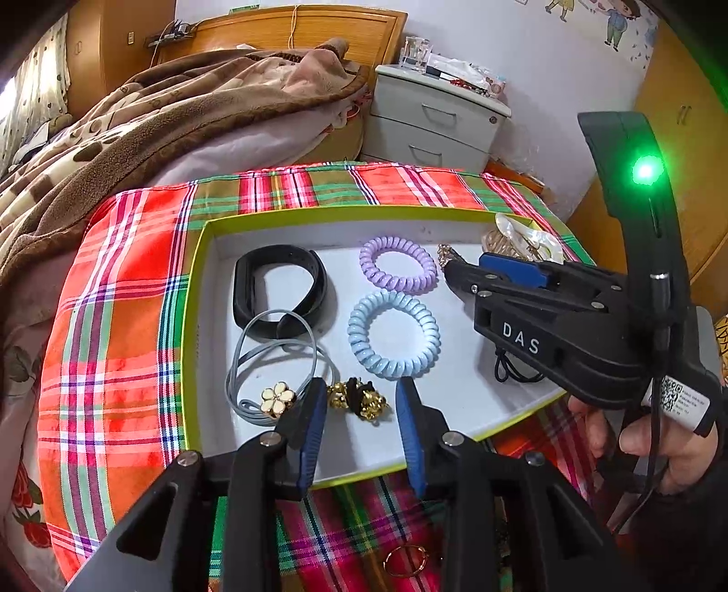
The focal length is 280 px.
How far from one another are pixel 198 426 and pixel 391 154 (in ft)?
2.894

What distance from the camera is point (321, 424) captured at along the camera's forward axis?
0.330 ft

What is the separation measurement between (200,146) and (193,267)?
0.328 meters

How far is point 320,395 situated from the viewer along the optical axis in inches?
4.14

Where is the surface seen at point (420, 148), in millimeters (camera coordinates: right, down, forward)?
(183, -498, 731)

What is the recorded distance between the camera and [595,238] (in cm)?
83.7

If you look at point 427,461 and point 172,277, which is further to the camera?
point 172,277

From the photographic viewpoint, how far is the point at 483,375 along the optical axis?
0.507ft

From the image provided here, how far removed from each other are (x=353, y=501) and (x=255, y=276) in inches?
5.54

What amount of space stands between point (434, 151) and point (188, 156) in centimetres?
68.7

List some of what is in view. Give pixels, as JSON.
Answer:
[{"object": "gold-beaded black hair tie", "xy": [360, 401]}]

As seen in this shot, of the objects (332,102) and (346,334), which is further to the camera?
(332,102)

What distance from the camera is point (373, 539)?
9.7 cm

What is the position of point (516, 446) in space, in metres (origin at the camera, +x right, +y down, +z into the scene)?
(0.092, 0.079, 0.133)

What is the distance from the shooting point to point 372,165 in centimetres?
27.3

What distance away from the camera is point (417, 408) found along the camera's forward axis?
95 millimetres

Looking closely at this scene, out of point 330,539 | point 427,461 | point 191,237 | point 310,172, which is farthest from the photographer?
point 310,172

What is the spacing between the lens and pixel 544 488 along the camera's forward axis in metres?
0.051
